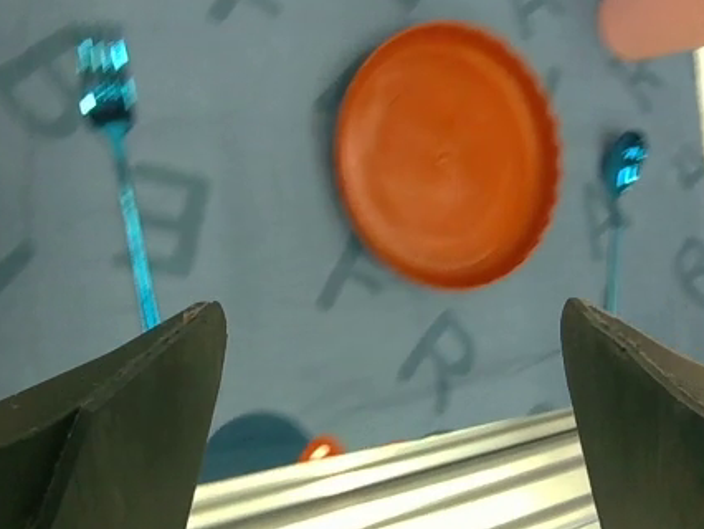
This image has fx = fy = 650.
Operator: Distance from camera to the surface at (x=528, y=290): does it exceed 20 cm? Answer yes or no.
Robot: Yes
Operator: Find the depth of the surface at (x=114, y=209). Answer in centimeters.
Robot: ~34.3 cm
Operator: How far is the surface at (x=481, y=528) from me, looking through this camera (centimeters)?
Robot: ~44.3 cm
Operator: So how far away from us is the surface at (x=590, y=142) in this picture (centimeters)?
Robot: ~48.8 cm
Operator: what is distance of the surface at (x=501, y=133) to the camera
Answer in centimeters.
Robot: ~44.5 cm
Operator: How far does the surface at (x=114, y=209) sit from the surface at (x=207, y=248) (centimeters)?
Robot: ~5.2 cm
